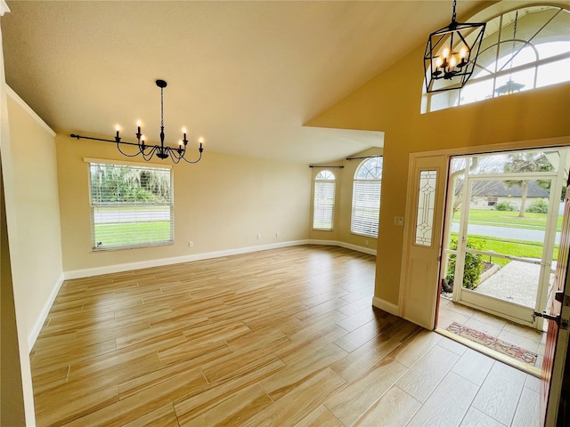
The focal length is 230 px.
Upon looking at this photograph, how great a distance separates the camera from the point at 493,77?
2547 millimetres

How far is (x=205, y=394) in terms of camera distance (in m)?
1.89

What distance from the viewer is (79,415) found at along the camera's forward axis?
1.68 meters

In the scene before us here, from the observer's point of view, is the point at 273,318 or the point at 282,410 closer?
the point at 282,410

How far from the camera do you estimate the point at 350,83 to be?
339 cm

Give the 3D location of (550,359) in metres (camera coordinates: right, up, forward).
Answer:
(1.67, -0.92, 1.47)

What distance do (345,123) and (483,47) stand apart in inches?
69.8

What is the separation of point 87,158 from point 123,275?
2138mm

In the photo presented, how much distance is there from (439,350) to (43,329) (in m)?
4.40

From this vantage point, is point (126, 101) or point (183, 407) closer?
point (183, 407)

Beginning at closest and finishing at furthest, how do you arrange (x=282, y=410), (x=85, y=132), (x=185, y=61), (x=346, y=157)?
(x=282, y=410) → (x=185, y=61) → (x=85, y=132) → (x=346, y=157)

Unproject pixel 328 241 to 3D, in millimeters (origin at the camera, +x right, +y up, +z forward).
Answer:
(1361, -884, 7375)

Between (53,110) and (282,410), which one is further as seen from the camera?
(53,110)

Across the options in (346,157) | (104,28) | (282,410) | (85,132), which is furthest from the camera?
(346,157)

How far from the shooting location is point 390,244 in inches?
127

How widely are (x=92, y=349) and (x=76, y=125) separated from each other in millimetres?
3404

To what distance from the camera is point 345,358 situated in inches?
92.1

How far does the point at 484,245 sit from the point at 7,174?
16.2ft

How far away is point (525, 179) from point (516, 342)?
6.67 ft

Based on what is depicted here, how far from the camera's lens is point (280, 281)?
14.0 feet

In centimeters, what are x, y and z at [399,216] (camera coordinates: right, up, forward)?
(152, -4, 312)

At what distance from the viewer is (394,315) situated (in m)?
3.17

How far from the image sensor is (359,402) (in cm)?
185
